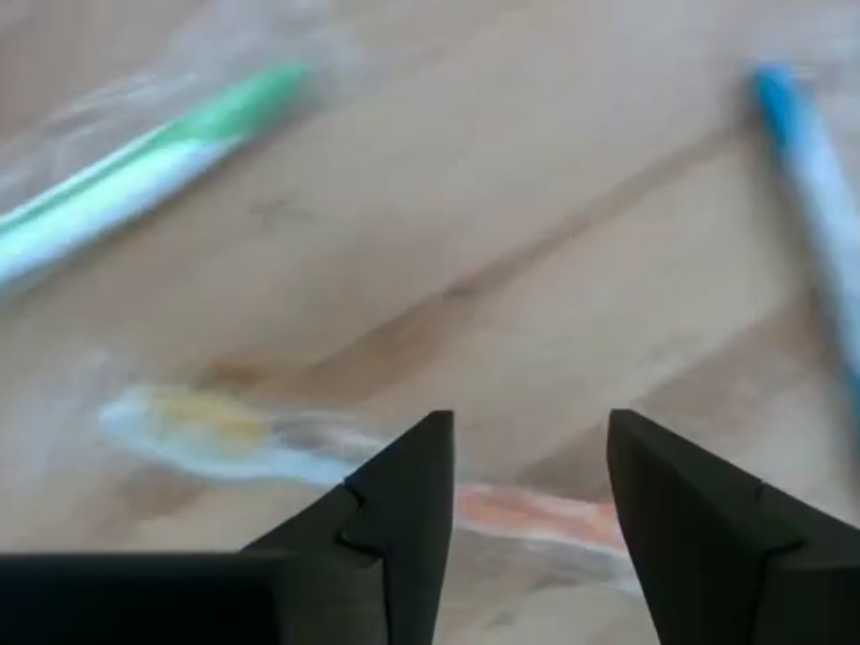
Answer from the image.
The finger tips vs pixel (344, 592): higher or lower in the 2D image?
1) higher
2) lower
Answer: 1
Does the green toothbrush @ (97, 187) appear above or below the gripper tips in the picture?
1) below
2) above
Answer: 2
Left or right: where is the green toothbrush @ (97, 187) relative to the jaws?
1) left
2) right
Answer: 1
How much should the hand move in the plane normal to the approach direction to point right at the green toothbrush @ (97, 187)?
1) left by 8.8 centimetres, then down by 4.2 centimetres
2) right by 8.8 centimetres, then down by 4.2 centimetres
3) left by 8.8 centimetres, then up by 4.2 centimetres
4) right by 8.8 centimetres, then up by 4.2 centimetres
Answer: 3
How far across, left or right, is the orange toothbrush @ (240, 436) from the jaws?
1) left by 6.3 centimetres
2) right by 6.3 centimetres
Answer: 1
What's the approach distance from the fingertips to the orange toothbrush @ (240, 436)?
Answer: 1.7 centimetres
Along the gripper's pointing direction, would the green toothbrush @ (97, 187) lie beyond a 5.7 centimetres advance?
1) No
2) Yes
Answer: 1
